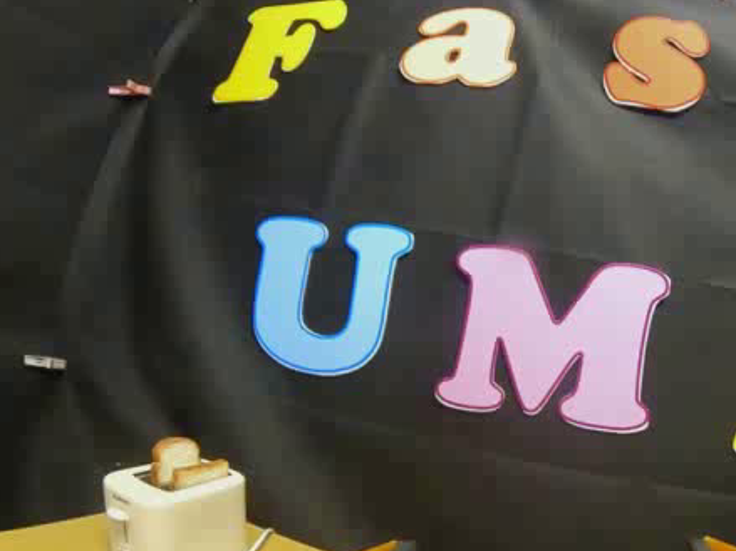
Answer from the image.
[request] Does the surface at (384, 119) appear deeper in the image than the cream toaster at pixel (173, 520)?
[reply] Yes
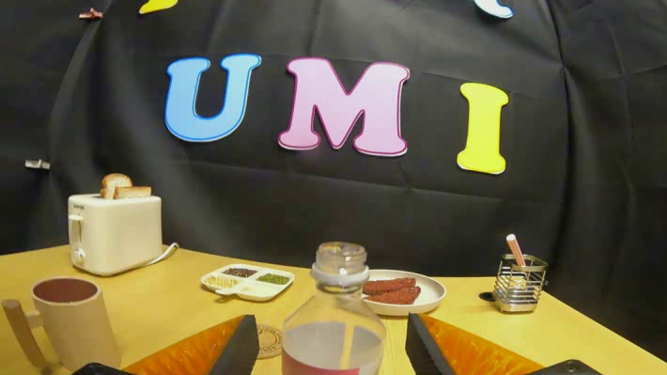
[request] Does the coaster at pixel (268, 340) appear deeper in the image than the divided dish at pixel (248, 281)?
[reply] No
